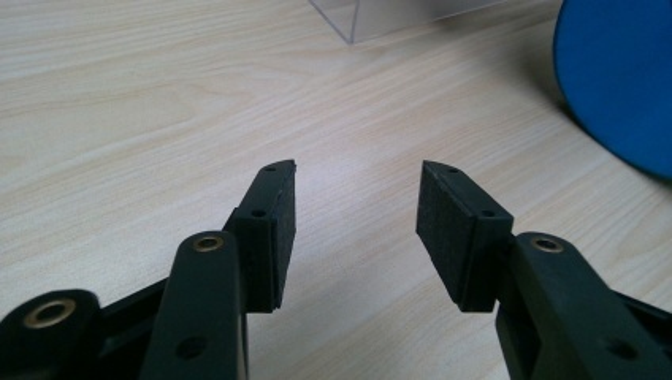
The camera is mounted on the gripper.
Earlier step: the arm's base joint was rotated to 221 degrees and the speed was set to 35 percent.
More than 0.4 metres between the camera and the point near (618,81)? no
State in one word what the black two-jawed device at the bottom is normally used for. Gripping
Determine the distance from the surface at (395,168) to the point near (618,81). approx 0.135 metres
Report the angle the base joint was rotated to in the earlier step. The base joint was rotated to 221 degrees.
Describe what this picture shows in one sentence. A black two-jaw gripper is held open above a pale wood-grain surface, with part of a clear plastic object and a round-edged blue object near the top.
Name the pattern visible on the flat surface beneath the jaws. Light wood grain
